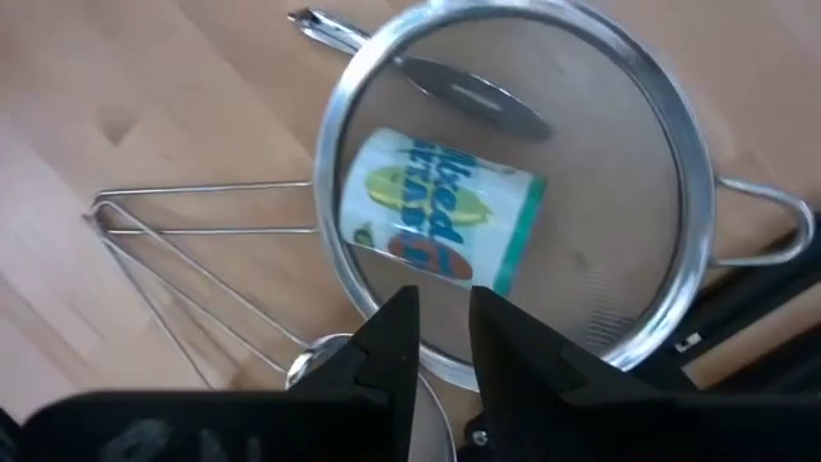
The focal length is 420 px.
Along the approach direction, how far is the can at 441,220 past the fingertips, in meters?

Estimated 0.065 meters.

